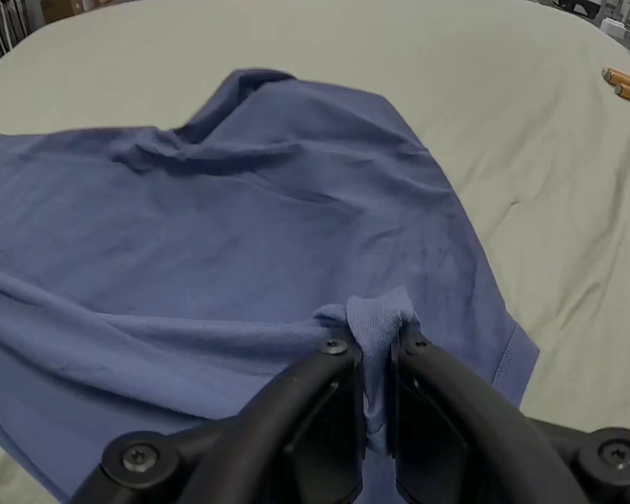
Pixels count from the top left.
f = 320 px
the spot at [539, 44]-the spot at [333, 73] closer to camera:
the spot at [333, 73]
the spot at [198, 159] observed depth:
23.4 cm
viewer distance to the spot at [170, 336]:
12.9 cm
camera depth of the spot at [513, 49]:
36.1 cm
